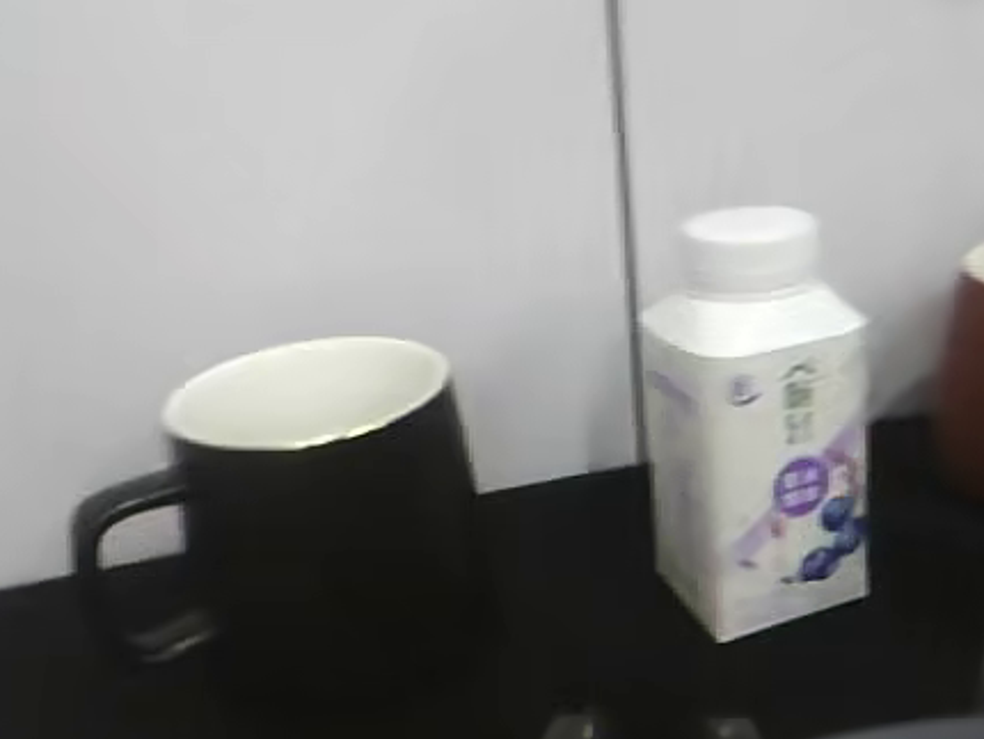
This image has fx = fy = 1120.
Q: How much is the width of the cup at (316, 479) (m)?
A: Approx. 0.107 metres
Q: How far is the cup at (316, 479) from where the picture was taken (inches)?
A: Approx. 11.6 inches
